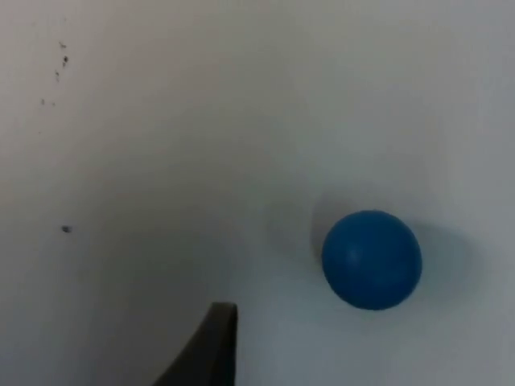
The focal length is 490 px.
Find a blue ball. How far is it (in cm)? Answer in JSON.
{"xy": [371, 252], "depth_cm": 20.4}
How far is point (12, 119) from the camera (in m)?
0.223
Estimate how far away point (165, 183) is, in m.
0.228
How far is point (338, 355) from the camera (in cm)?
24.0
